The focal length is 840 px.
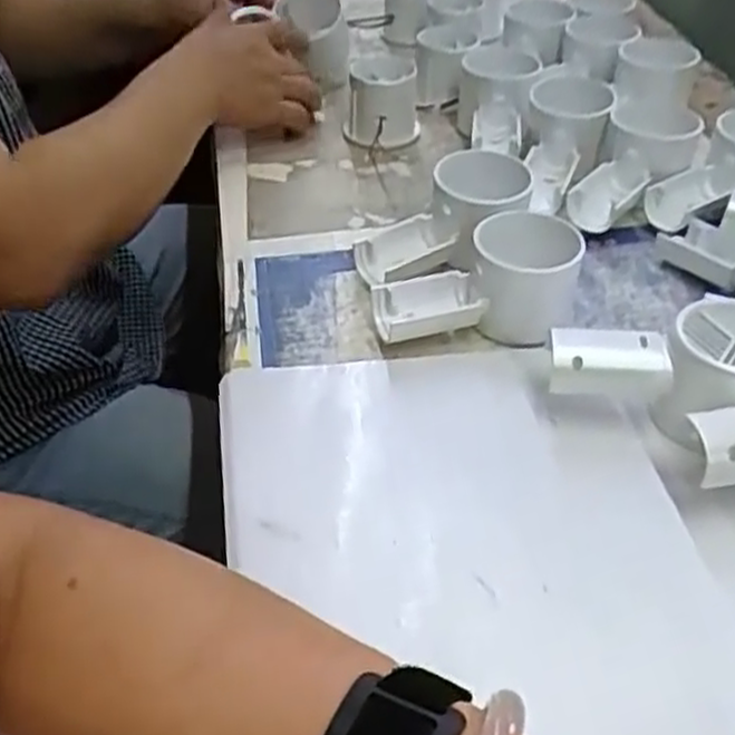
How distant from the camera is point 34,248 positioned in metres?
0.459

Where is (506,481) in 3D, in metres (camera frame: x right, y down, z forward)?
(0.065, 0.053, 0.392)

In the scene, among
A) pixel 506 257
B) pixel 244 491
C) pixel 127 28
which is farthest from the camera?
pixel 127 28

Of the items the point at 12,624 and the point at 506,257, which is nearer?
the point at 12,624

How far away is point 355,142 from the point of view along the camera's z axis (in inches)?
25.32

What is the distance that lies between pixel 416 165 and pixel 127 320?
0.303 metres

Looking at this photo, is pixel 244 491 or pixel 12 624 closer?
pixel 12 624

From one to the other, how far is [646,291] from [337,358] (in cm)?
19.7

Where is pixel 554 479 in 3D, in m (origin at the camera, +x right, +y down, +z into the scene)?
(0.088, 0.052, 0.393)

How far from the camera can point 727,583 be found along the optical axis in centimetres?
35.4

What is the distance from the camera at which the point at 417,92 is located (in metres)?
0.650

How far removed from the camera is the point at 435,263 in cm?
49.7

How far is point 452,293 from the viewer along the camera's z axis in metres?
0.480

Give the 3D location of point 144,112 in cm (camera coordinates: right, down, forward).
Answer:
(-13.1, -15.0, 49.6)

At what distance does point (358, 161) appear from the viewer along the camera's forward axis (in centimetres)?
61.4

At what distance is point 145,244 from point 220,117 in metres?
0.380

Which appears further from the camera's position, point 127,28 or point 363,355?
point 127,28

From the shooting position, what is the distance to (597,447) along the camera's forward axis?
1.361ft

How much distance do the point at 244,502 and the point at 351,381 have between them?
0.095m

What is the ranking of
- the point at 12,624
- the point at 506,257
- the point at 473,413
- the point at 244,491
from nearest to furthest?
the point at 12,624 < the point at 244,491 < the point at 473,413 < the point at 506,257

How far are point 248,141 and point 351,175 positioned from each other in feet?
0.271

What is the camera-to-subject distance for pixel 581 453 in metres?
0.411

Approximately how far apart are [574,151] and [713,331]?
0.728ft
